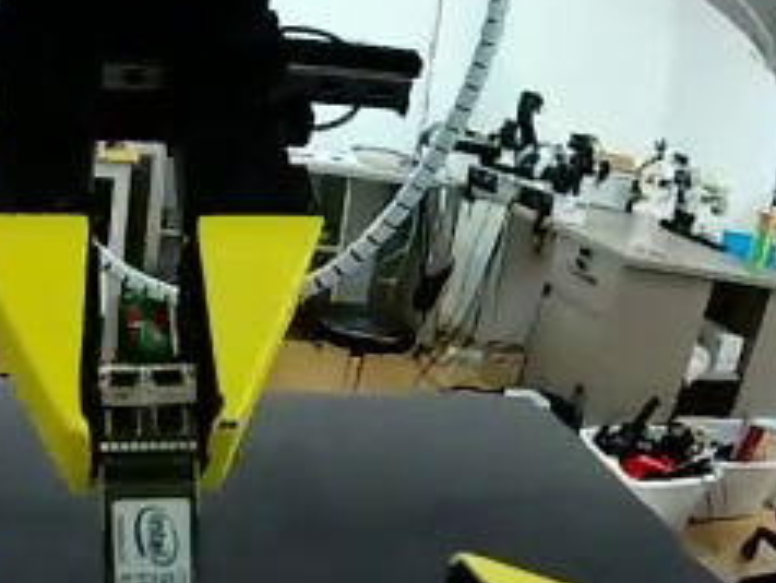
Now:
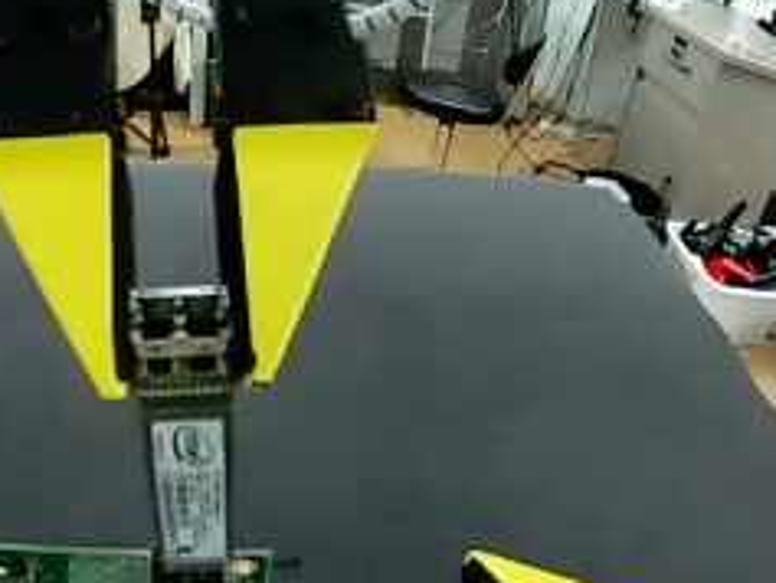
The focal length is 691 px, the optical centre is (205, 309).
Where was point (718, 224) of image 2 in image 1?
[631, 424]
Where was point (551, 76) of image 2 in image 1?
[459, 302]
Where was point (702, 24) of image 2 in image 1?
[605, 232]
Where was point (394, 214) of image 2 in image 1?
[321, 436]
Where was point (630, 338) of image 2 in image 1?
[564, 533]
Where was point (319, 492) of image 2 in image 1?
out of view
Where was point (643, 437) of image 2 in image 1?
out of view
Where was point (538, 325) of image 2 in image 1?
[472, 531]
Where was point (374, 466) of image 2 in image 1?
out of view
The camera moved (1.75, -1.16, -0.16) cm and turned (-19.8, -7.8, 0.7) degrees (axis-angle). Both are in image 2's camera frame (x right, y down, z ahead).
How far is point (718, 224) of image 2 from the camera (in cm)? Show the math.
Same point in image 1: (631, 424)
Lens distortion: too large to triangulate
Depth ≈ 151.2 cm
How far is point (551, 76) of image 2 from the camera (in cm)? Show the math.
Same point in image 1: (459, 302)
Lens distortion: too large to triangulate
Depth ≈ 243.4 cm
